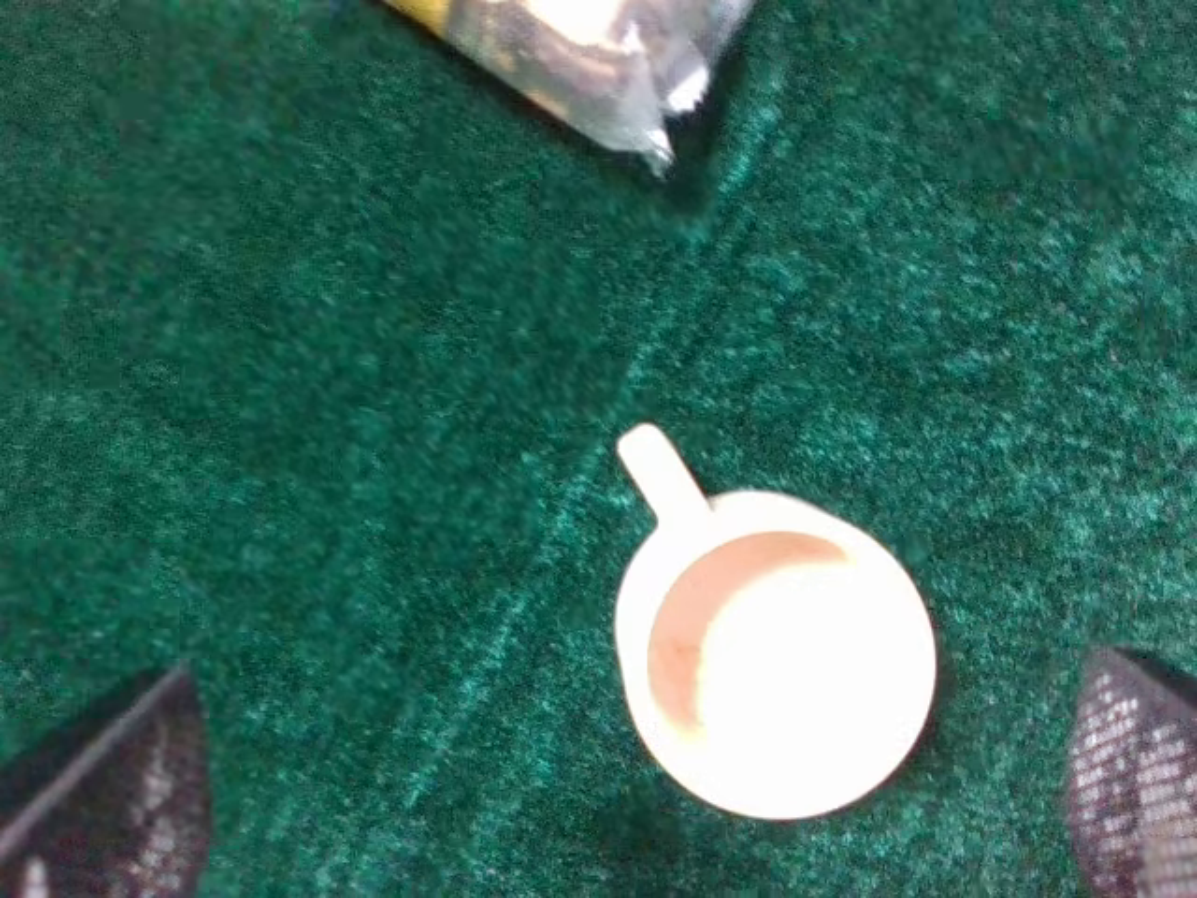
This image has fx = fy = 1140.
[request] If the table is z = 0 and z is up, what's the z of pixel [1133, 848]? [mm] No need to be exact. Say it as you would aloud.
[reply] one hundred thirty-nine millimetres
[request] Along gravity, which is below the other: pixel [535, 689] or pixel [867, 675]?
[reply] pixel [535, 689]
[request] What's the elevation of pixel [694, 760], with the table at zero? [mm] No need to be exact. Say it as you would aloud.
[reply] thirty-nine millimetres
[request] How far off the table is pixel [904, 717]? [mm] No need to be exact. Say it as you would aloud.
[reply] thirty-nine millimetres
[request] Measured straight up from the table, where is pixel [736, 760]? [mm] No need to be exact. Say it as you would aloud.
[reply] thirty-two millimetres
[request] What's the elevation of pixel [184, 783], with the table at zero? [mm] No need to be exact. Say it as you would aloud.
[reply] one hundred thirty-five millimetres
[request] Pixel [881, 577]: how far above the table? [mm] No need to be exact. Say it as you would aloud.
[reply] thirty-seven millimetres
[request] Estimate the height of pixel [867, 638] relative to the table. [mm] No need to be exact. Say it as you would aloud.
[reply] twenty millimetres
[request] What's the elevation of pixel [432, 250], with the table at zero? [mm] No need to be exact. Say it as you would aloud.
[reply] zero millimetres
